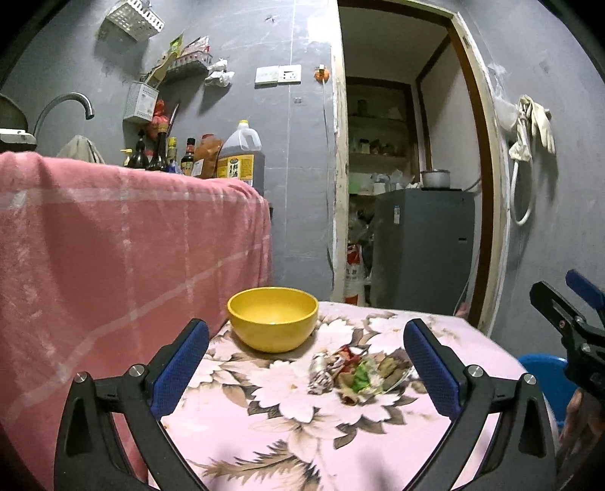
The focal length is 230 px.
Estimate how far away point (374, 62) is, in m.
1.42
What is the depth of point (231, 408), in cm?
18.7
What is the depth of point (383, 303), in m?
1.35
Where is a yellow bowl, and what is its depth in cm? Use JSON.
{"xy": [278, 324], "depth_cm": 27.7}
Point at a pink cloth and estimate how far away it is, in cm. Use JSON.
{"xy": [112, 254], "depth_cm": 13.5}
